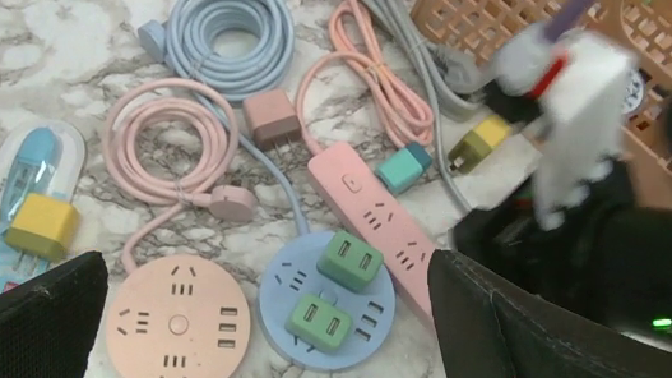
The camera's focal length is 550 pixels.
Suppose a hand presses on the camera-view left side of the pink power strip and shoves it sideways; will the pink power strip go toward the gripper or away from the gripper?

away from the gripper

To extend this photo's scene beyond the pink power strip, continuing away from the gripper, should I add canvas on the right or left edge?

right

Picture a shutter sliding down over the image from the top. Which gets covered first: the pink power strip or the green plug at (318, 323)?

the pink power strip

